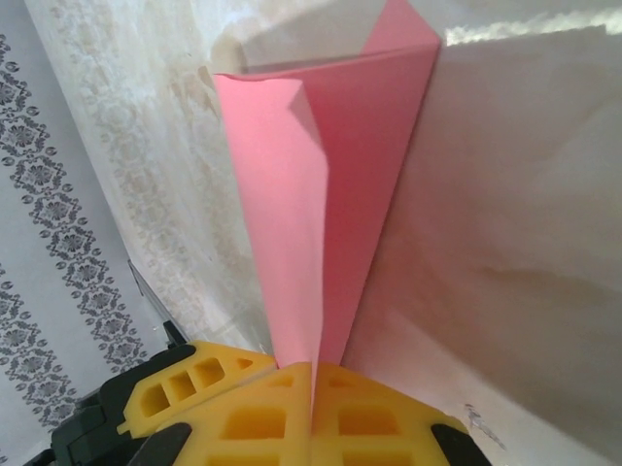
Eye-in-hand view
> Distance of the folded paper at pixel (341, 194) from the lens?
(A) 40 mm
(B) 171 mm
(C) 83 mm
(C)
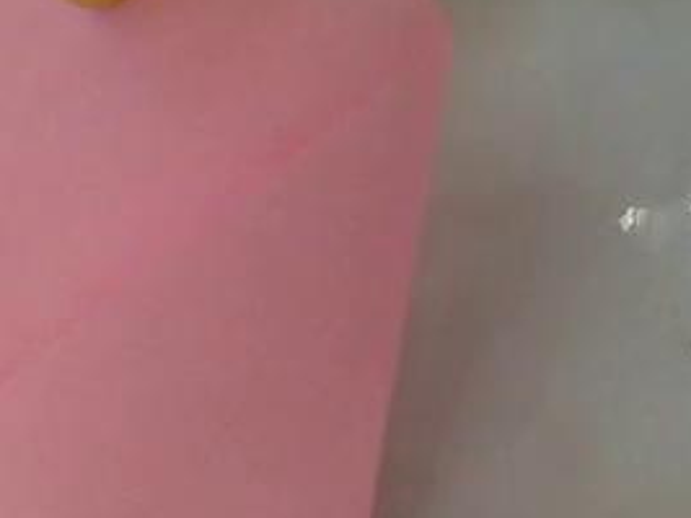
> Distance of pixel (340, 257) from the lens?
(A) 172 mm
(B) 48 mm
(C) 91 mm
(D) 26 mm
(C)
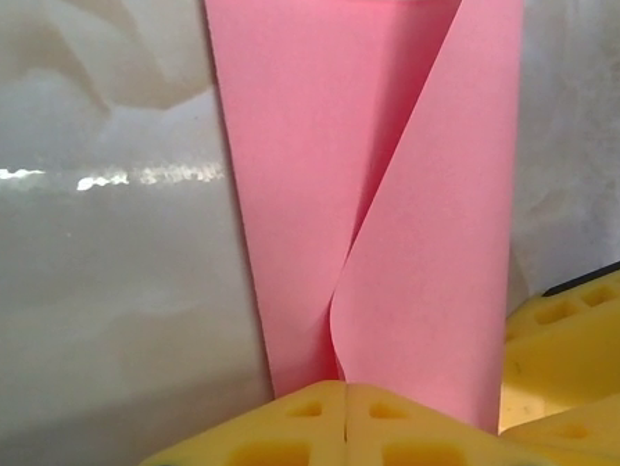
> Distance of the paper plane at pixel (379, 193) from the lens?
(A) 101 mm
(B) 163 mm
(A)
